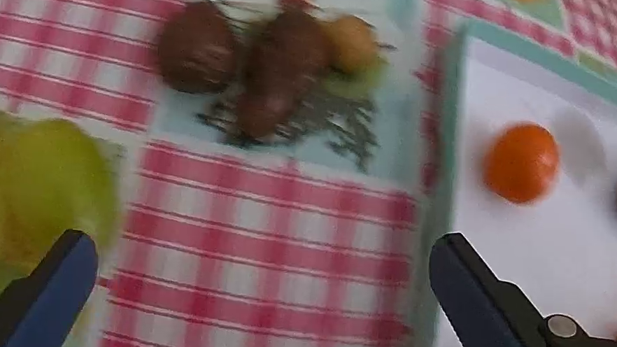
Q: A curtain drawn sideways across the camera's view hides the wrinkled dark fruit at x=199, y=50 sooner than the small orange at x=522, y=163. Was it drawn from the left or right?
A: Left.
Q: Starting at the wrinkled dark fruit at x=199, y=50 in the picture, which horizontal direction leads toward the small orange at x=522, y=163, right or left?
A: Right.
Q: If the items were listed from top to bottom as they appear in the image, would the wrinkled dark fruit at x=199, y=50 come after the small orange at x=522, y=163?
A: No.
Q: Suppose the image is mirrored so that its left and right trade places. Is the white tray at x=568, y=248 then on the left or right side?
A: Left.
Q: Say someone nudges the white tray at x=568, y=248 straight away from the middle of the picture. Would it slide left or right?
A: Right.
